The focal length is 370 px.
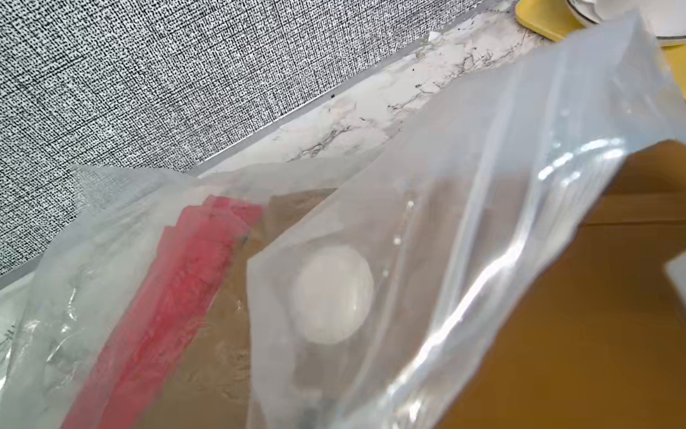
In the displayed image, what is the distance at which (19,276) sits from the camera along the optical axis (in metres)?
0.485

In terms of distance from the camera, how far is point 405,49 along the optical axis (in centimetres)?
57.6

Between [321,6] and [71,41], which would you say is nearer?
[71,41]

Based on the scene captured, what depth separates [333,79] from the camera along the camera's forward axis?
22.71 inches

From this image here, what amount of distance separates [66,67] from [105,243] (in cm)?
20.9

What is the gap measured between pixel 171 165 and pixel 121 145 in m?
0.072

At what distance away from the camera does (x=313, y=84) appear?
22.25 inches

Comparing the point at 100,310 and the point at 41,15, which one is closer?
the point at 41,15

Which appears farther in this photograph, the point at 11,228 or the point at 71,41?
the point at 11,228

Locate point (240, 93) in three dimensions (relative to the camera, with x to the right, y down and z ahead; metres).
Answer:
(-0.148, -0.163, 0.517)

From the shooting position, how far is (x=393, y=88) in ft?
1.751

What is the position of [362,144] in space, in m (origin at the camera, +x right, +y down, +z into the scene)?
(0.025, -0.087, 0.490)

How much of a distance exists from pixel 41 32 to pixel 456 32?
21.42 inches

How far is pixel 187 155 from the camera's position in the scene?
1.740 feet

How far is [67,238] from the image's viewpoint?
19.25 inches

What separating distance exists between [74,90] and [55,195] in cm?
14.8

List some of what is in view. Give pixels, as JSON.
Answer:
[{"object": "white valve disc", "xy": [331, 296]}, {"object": "bag", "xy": [492, 242]}]

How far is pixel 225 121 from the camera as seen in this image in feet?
1.742
